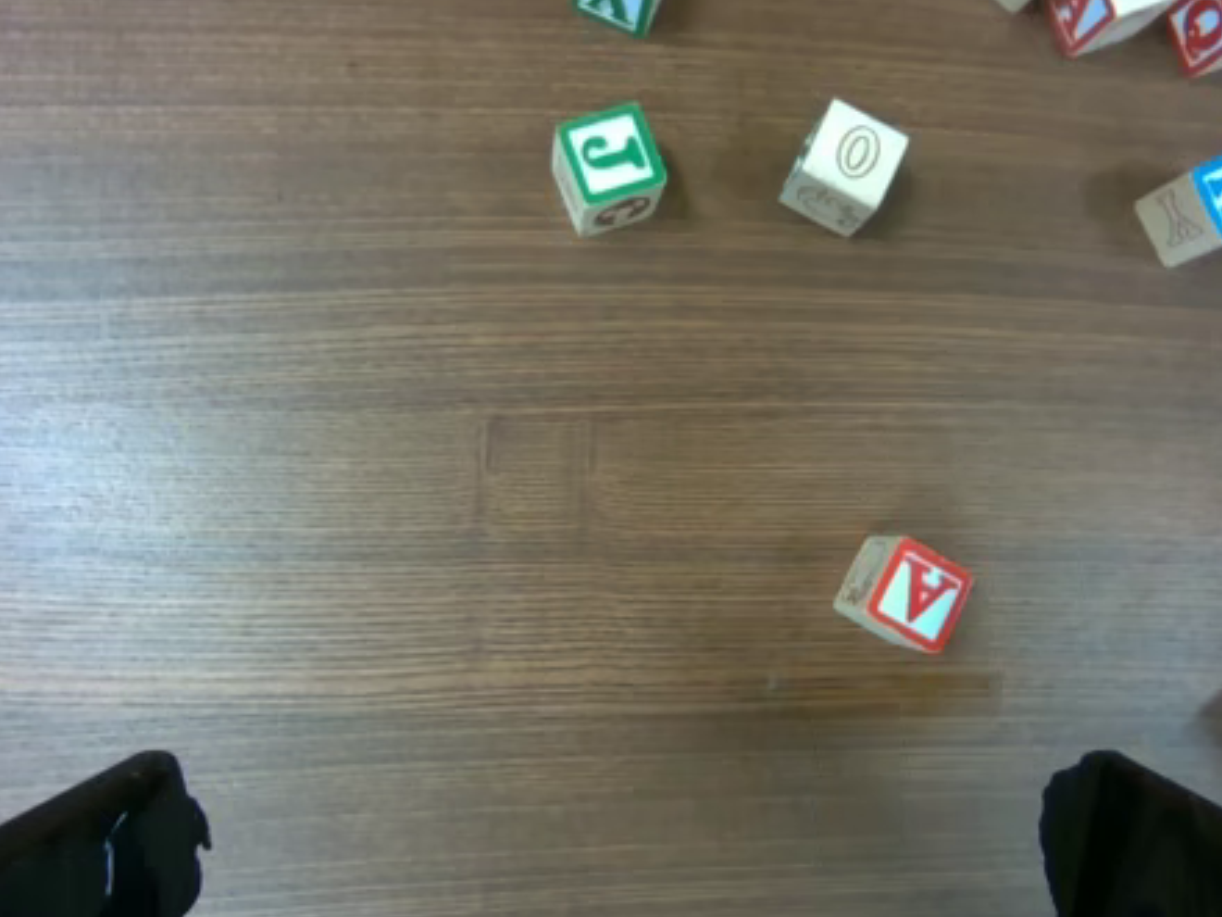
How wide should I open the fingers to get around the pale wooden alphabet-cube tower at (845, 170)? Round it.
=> About 0.03 metres.
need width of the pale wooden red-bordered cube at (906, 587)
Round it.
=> About 0.04 metres.
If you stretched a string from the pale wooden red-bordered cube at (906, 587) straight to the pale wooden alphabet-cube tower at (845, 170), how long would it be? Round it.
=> About 0.14 metres.
